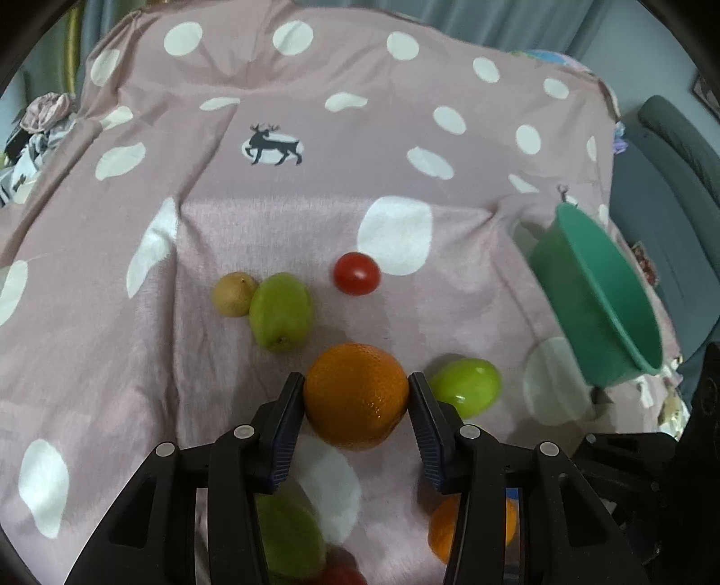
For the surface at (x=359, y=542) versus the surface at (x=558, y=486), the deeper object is the surface at (x=359, y=542).
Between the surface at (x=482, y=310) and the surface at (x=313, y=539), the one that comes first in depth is the surface at (x=313, y=539).
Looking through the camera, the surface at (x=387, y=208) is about 0.204 m away.
